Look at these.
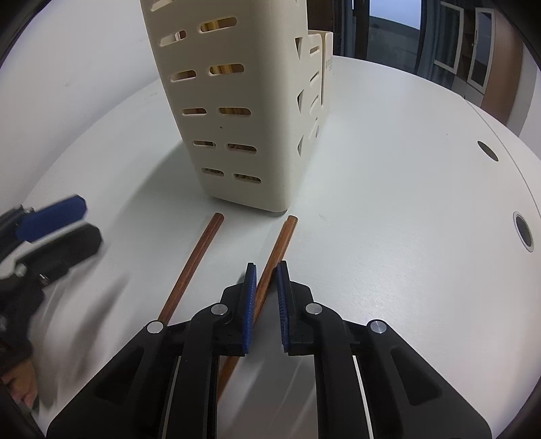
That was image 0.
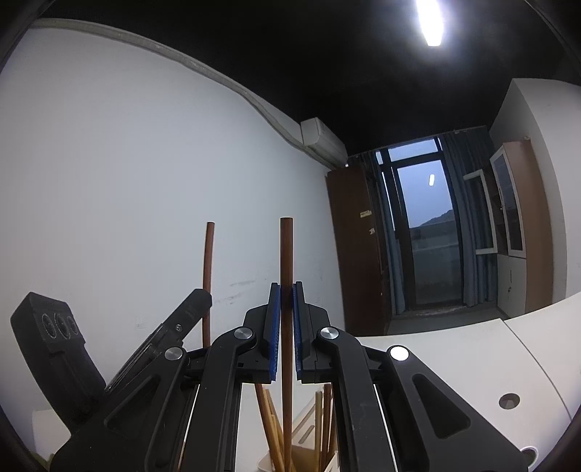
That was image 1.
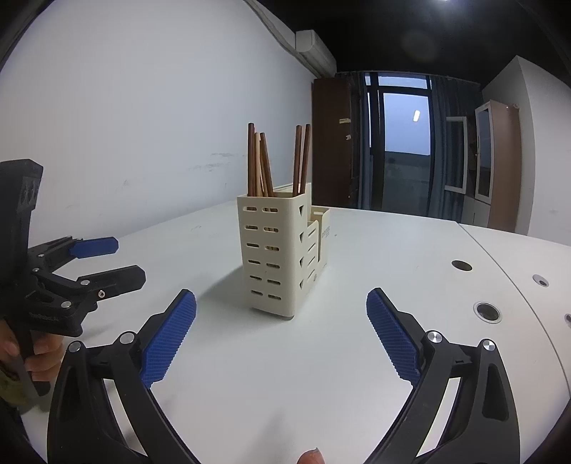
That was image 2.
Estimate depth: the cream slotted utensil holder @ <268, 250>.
Estimated at 10.1 inches.
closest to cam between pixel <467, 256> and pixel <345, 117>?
The closer one is pixel <467, 256>.
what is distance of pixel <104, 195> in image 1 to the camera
Estimated at 22.8 inches.
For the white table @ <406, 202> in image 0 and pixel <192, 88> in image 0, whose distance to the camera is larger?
The white table @ <406, 202> in image 0 is further.
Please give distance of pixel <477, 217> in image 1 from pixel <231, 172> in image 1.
Just about 108.0 inches.
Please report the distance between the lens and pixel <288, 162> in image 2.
Close to 70.9 inches.
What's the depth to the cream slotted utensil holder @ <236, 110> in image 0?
Roughly 4.2 inches from the viewpoint.
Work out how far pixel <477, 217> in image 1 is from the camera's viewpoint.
79.4 inches, roughly.
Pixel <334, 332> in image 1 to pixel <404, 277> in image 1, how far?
About 122.8 inches apart.
